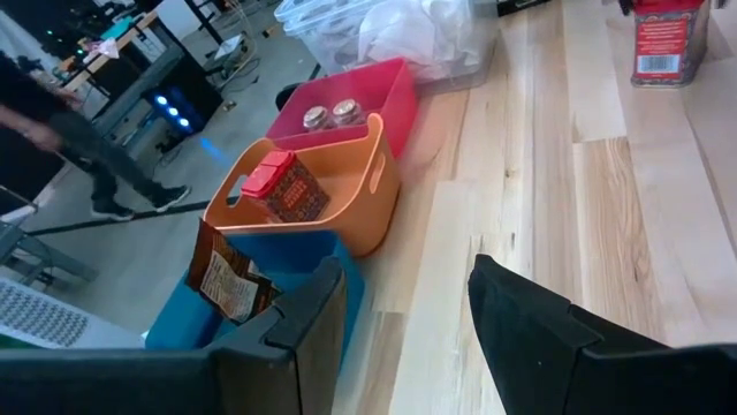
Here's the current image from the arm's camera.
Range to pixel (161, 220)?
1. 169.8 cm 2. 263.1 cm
2
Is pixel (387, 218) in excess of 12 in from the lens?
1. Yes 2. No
1
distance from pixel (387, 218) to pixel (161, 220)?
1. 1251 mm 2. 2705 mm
2
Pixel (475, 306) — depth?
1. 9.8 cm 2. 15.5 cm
1
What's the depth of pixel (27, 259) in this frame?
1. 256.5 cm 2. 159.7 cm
1
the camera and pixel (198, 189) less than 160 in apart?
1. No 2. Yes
2
